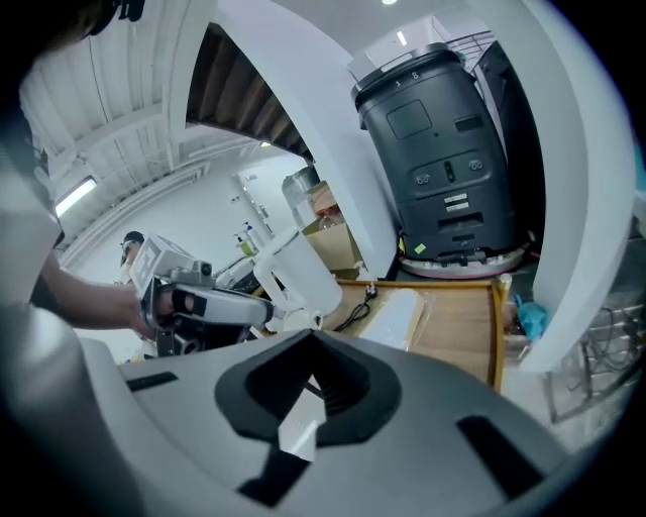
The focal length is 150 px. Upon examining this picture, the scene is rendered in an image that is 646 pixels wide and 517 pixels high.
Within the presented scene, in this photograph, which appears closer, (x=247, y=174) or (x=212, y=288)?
(x=212, y=288)

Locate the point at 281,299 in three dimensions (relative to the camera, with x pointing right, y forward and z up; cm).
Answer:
(-8.9, 37.2, -10.2)

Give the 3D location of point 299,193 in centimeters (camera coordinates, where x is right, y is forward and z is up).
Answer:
(-21.7, 183.7, 82.6)

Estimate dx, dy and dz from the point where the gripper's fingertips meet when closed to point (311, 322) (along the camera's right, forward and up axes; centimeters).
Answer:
(-0.6, 26.9, -11.1)

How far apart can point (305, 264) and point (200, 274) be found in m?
0.261

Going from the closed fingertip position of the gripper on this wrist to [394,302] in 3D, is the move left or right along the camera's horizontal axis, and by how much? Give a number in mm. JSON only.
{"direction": "right", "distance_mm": 186}

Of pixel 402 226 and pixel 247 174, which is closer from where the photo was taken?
pixel 402 226

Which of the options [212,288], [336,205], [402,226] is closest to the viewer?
[212,288]

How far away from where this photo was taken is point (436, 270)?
66.4 cm

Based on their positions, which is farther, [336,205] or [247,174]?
[247,174]

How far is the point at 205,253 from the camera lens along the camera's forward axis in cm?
247.0

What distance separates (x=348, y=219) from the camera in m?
0.754

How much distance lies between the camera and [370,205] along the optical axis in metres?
0.788

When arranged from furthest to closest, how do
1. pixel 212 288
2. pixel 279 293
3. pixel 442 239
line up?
pixel 442 239
pixel 279 293
pixel 212 288

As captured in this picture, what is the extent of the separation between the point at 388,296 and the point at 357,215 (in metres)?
0.454

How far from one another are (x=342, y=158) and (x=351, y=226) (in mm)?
345

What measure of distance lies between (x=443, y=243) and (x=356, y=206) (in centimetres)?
46.4

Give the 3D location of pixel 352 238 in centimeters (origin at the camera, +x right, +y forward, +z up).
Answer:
(20.0, 82.2, 10.9)

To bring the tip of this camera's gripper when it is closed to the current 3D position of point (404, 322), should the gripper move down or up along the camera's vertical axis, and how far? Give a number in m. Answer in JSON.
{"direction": "down", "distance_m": 0.074}

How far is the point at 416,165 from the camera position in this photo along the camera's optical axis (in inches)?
20.14

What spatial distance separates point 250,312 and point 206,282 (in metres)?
0.119

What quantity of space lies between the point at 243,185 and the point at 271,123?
1.600m

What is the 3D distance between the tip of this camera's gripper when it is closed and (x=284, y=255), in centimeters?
28.2

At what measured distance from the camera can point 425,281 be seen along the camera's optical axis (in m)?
0.721

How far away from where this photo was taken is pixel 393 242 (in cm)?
95.4

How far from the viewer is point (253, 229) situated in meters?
0.895

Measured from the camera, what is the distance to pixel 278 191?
3405 mm
